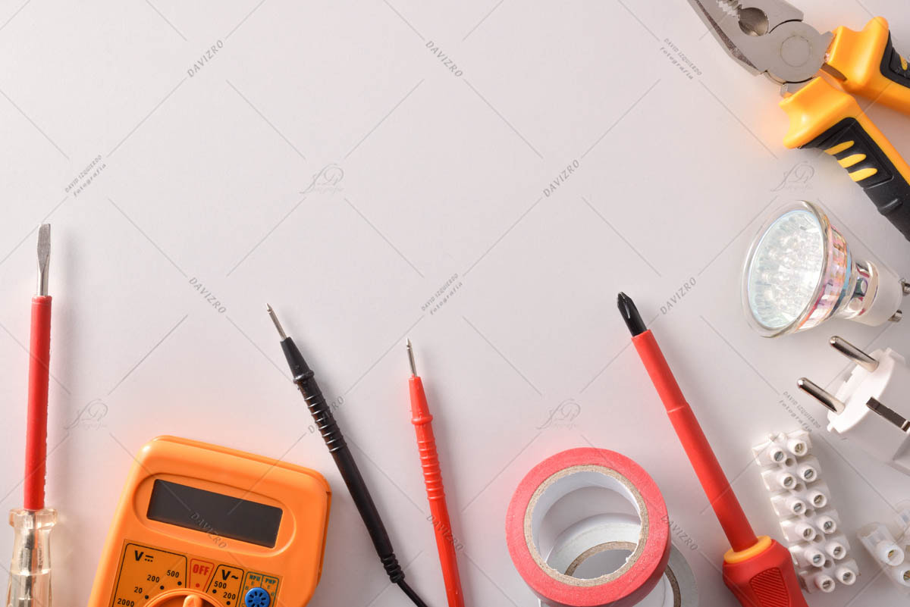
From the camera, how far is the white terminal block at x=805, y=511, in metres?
It's roughly 0.36 metres from the lens.
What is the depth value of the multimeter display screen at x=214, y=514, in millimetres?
I'd estimate 356 millimetres.
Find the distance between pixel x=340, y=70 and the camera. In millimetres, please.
The camera is 386 millimetres from pixel x=340, y=70.
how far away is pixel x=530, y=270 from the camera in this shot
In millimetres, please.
Roughly 381 millimetres.
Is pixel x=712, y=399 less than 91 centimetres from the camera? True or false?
true
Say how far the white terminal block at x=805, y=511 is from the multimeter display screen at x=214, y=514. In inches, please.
Somewhere around 9 inches.
